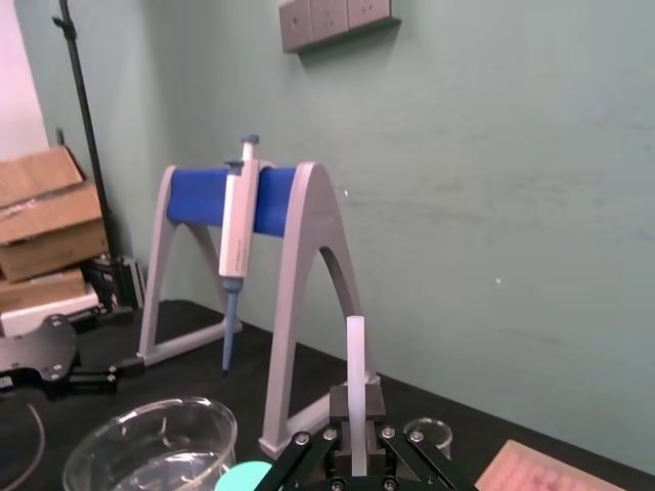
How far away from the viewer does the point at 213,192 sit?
0.492 m

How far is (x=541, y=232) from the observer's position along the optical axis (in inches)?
23.54

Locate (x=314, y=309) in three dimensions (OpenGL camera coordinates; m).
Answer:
(-0.041, -0.139, -0.980)

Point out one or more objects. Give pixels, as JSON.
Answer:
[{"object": "rod", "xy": [355, 369]}]

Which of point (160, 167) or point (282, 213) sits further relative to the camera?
point (160, 167)

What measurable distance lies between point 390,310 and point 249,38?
2.283 ft

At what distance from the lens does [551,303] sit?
61.2cm

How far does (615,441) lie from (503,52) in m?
0.599

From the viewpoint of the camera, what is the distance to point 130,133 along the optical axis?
4.766 feet

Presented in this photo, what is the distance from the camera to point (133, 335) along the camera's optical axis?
0.673m

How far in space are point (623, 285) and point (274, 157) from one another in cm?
72.6

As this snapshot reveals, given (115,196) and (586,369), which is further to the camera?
(115,196)

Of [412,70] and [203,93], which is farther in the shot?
[203,93]

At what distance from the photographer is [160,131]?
1.305 metres

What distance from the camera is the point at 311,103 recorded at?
84.2 cm

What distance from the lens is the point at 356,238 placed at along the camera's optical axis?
0.842m

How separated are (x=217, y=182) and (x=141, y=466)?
31.5 centimetres

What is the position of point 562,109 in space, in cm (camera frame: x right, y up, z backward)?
(31.5, 19.4, -54.5)
